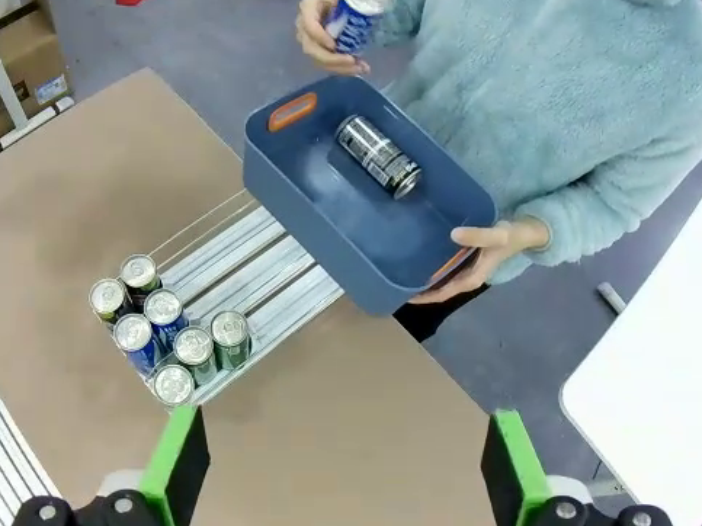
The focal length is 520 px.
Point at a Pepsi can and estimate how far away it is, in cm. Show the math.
Position in the image: (164, 313)
Opposite edges: (154, 293), (176, 335)
Span in the image = sqrt((176 - 154)^2 + (335 - 293)^2) = 47 px
Actual span ≈ 6.5 cm
Distance from the camera = focal length * actual span / span in the image = 520 * 6.5 / 47 = 71.9 cm
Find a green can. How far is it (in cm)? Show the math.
Position in the image: (228, 324)
Opposite edges: (213, 343), (248, 335)
Span in the image = sqrt((248 - 213)^2 + (343 - 335)^2) = 36 px
Actual span ≈ 4.8 cm
Distance from the camera = focal length * actual span / span in the image = 520 * 4.8 / 36 = 69.3 cm
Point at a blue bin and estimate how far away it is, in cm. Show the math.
Position in the image: (384, 247)
Opposite edges: (280, 99), (447, 275)
Span in the image = sqrt((447 - 280)^2 + (275 - 99)^2) = 243 px
Actual span ≈ 30.5 cm
Distance from the camera = focal length * actual span / span in the image = 520 * 30.5 / 243 = 65.3 cm
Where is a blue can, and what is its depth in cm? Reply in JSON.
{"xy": [135, 339], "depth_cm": 64.4}
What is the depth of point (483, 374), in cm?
181.0
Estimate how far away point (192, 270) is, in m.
0.842
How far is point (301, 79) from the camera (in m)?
2.260
